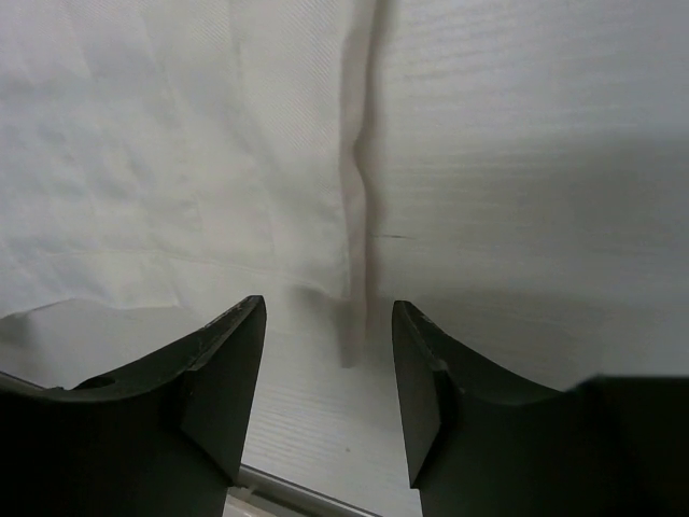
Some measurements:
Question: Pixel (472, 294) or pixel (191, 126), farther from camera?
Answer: Pixel (191, 126).

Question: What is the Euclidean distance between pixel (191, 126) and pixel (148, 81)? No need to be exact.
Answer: About 3cm.

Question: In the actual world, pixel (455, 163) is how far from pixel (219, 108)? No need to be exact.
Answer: About 9cm.

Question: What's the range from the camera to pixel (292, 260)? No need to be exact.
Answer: About 18cm.

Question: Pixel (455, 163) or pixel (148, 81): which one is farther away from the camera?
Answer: Pixel (148, 81).

